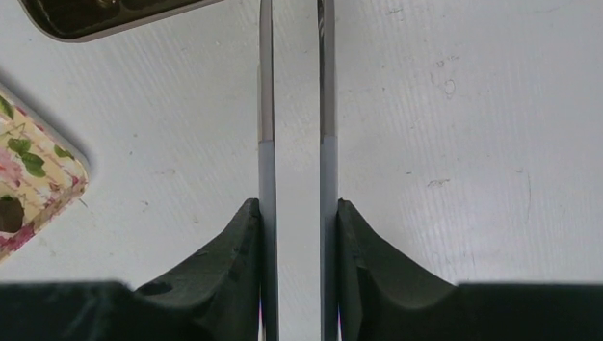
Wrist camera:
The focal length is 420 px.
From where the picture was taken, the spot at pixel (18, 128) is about 0.312 metres away.
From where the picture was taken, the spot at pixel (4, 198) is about 0.348 metres away.
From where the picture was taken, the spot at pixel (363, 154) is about 0.309 metres away.
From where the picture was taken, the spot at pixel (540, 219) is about 0.329 metres away.
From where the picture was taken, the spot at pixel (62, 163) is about 0.327 metres away.
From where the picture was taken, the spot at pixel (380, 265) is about 0.085 metres away.
